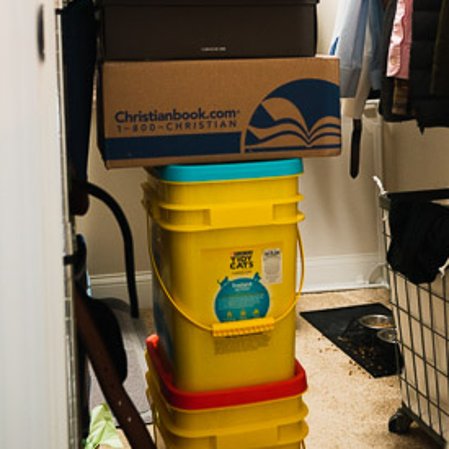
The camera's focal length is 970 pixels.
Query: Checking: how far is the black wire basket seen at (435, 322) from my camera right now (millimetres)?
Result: 1884 millimetres
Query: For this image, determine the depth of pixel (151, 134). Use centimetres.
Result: 156.2 centimetres
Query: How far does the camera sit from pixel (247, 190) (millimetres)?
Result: 1537 millimetres
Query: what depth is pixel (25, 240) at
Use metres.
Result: 1.113 metres
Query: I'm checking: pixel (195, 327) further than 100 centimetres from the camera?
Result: Yep
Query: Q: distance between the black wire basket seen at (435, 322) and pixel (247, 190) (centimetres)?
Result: 58.2 centimetres
